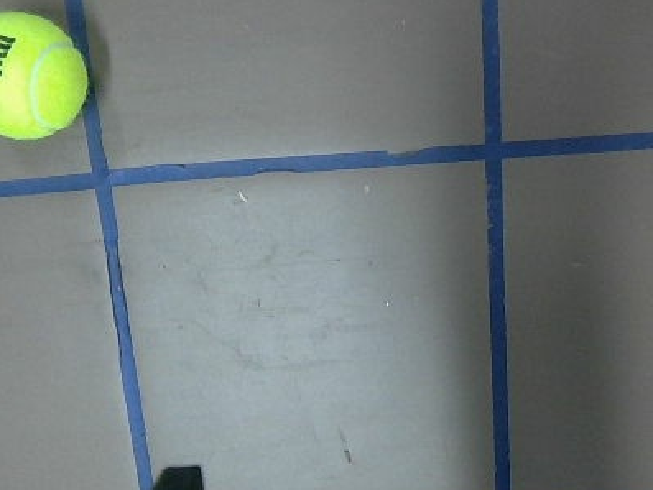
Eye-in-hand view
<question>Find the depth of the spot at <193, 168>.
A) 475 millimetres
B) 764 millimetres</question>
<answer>A)</answer>
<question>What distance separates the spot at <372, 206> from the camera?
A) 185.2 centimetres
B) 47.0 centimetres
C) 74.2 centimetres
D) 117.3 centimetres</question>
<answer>B)</answer>
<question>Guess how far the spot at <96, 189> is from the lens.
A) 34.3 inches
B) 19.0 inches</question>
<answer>B)</answer>
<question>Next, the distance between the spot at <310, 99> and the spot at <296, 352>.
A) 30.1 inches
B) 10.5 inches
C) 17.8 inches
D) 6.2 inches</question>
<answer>D)</answer>
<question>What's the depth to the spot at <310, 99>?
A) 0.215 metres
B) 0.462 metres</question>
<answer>B)</answer>
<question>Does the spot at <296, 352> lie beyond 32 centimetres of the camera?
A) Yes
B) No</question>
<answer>A)</answer>
